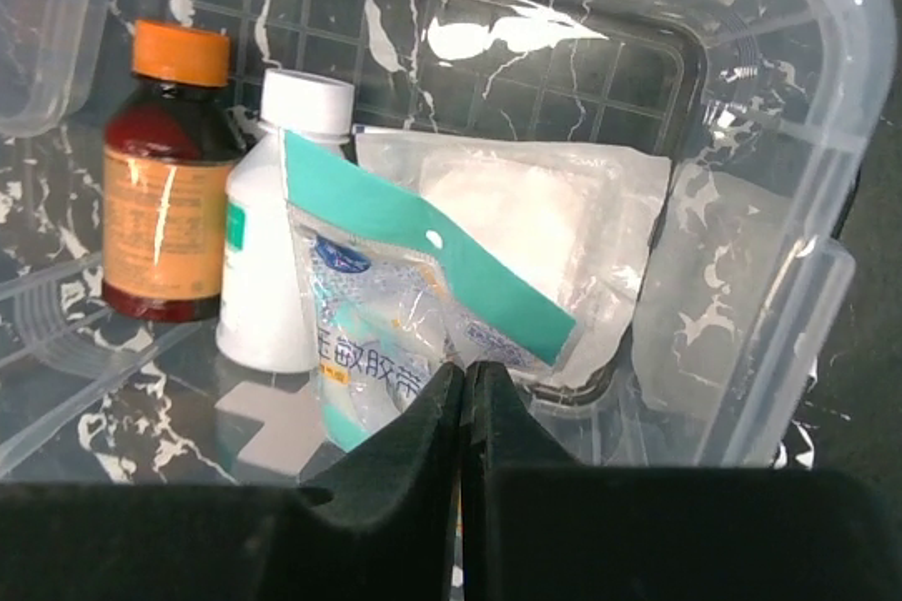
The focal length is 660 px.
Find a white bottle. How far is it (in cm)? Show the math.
Location: (278, 243)
Edge pixels: (256, 368), (301, 74)
Size in the image = sqrt((301 - 256)^2 + (368 - 74)^2) = 297 px
Real size: about 10.1 cm
Depth = focal length * real size / size in the image = 660 * 10.1 / 297 = 22.4 cm
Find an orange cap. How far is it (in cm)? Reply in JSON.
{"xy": [180, 54], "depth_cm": 20.6}
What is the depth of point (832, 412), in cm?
25.8
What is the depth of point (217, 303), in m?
0.236
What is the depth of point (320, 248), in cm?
15.5
